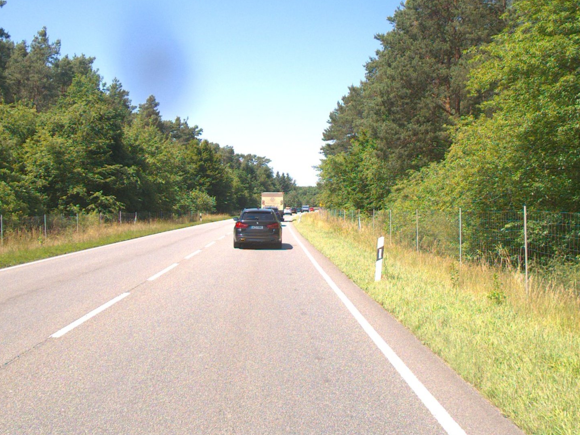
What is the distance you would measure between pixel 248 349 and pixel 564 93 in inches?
445

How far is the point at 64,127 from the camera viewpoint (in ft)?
178

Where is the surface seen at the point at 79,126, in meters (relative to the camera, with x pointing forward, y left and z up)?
(58.10, 18.92, 7.81)

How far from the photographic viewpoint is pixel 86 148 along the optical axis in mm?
50679

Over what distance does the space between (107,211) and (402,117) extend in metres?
23.3

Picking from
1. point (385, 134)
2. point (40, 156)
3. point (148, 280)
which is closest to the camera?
point (148, 280)

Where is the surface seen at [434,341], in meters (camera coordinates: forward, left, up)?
(7.38, -1.62, -1.33)

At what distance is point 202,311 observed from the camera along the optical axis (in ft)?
32.0

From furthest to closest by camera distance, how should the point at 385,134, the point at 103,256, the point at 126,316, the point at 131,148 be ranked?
the point at 131,148 > the point at 385,134 > the point at 103,256 > the point at 126,316

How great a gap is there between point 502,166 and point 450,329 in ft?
47.3

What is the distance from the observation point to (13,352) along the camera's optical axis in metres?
6.86

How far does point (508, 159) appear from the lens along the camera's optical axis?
66.6ft

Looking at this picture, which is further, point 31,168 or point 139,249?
point 31,168

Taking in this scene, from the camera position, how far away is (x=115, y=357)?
668 centimetres

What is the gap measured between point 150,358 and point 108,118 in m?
49.6

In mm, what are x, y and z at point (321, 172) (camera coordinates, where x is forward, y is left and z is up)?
(69796, -3348, 4616)

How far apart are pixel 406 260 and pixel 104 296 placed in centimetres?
947

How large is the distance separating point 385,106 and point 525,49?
27.4 m

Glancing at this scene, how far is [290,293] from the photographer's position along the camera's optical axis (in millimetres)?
11966

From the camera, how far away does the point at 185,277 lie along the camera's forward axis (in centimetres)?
1433

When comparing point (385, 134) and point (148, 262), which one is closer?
point (148, 262)

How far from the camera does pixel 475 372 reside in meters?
6.03

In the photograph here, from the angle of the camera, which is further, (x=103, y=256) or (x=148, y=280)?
(x=103, y=256)
